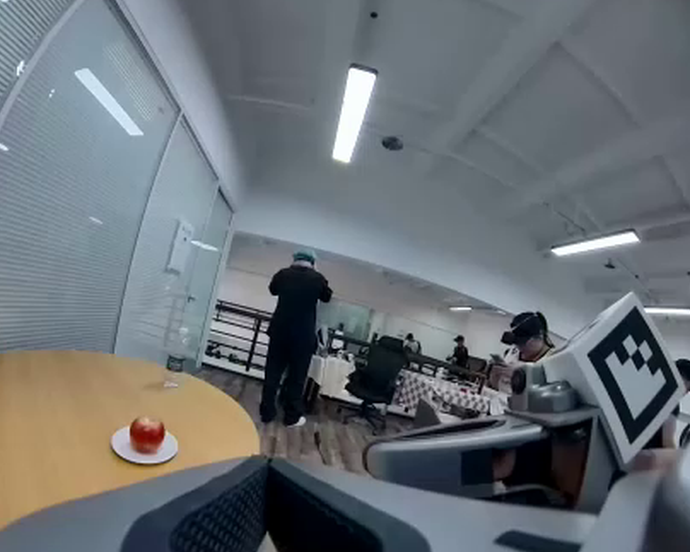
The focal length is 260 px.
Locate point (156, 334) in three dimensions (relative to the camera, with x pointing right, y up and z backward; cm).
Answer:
(-159.3, -44.4, -176.1)

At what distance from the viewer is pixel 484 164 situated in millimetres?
3523

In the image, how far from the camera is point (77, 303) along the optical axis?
0.848 metres

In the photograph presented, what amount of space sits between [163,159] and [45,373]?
5.149 feet

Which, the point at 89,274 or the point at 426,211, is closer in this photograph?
the point at 89,274

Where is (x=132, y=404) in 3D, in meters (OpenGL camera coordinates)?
(-0.590, -0.347, -0.497)

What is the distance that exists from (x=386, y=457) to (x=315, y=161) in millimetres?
4233

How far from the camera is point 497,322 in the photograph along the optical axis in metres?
5.539

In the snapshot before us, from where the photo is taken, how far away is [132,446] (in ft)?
1.080

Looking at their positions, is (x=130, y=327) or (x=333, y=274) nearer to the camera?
(x=130, y=327)

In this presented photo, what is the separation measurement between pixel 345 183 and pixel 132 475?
4.130m

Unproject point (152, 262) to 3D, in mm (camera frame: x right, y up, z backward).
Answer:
(-1386, 167, -1576)

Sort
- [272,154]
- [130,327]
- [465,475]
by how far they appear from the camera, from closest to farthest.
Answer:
[465,475]
[130,327]
[272,154]

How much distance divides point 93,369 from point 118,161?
1.135m

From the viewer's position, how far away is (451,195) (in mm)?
4338

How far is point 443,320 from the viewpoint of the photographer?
5.237 m

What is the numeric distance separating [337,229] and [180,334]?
328.2cm

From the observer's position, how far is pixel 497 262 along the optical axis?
4.466 metres

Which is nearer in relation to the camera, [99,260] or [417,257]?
[99,260]

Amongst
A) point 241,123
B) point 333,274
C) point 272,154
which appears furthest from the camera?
point 333,274

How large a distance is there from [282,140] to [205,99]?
6.358 ft

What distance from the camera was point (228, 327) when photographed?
3.775 m

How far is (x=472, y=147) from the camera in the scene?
10.827ft
